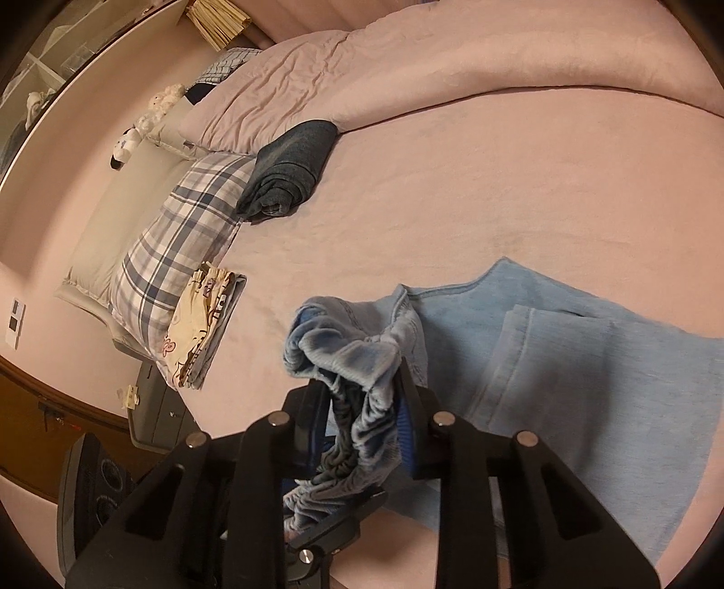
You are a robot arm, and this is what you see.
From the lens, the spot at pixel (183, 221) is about 57 centimetres away.
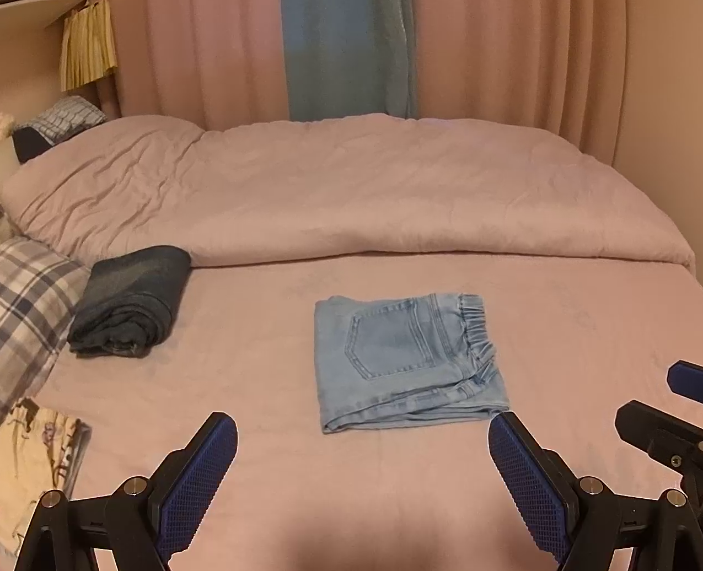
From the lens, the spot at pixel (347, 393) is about 36 centimetres away.
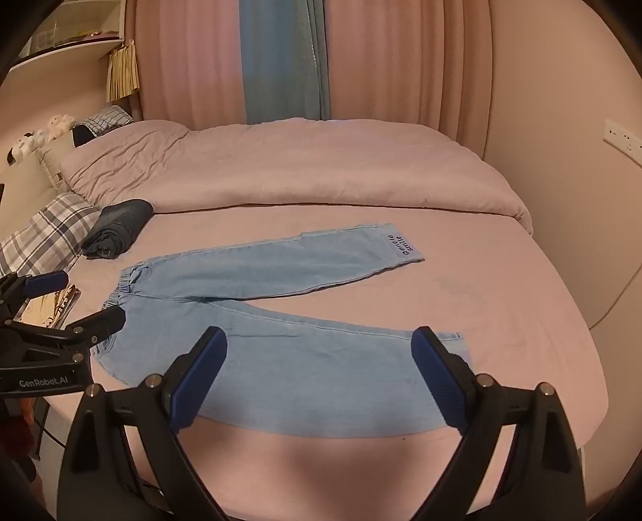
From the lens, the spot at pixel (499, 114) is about 90 centimetres away.
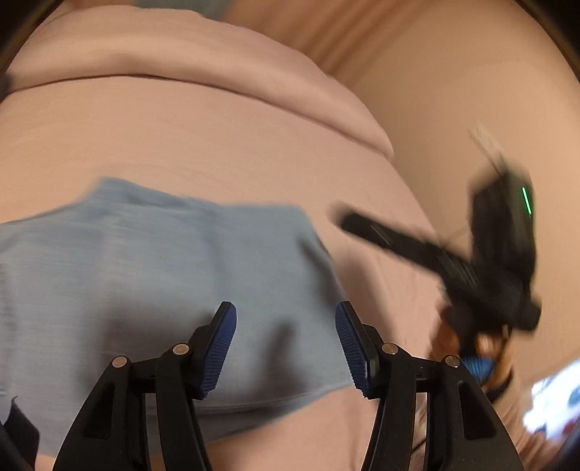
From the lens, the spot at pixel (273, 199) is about 25 centimetres away.
